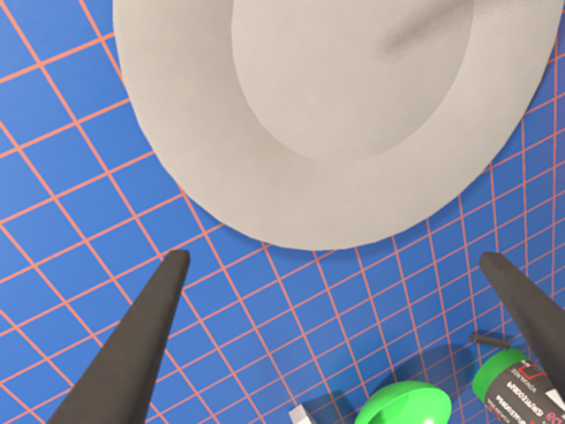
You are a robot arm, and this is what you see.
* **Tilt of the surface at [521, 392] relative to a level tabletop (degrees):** 90
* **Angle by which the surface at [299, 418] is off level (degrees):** 90
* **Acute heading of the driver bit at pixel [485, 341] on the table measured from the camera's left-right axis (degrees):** 27
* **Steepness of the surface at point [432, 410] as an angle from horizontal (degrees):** 52
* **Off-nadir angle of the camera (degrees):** 33
